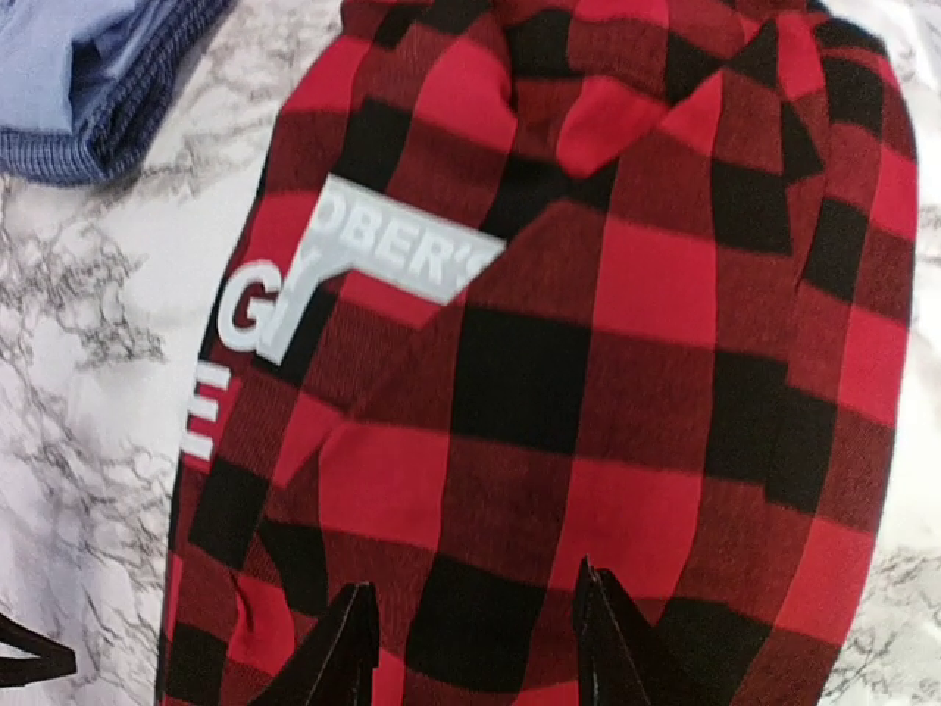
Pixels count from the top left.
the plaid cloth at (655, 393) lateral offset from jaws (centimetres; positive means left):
-5.8
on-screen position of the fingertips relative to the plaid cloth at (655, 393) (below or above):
below
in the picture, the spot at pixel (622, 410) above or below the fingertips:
above
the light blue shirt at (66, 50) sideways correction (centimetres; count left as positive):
18.4
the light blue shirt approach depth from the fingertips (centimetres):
14.3
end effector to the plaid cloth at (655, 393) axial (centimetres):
6.3
